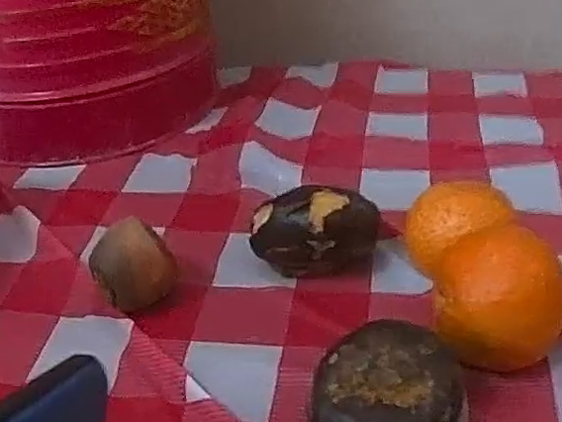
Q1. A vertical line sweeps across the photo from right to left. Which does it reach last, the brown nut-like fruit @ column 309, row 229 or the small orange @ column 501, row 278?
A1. The brown nut-like fruit.

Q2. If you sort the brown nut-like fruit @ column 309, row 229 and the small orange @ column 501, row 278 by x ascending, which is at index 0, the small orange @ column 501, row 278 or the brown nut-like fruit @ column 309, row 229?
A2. The brown nut-like fruit.

